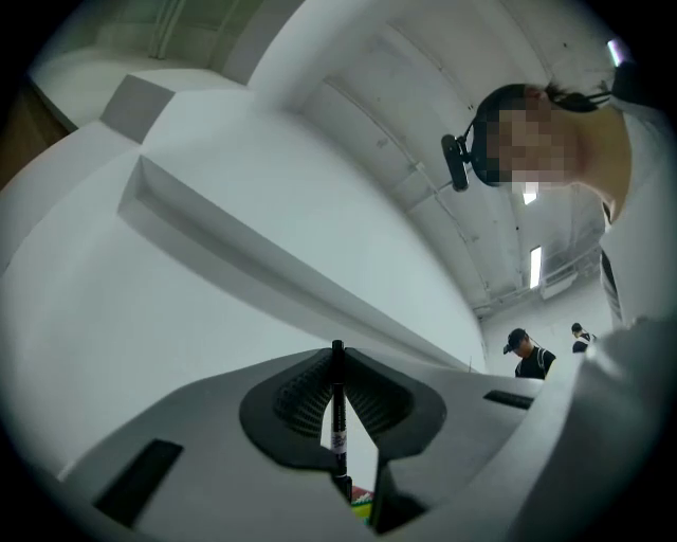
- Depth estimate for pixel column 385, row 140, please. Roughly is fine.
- ~141 cm
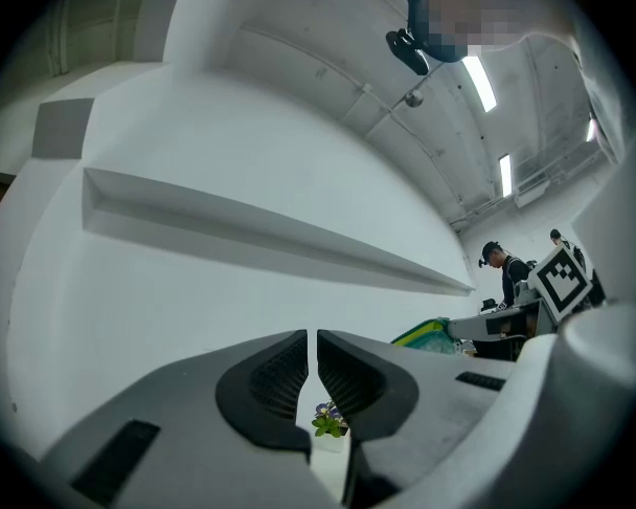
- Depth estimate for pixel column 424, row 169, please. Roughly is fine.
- ~208 cm
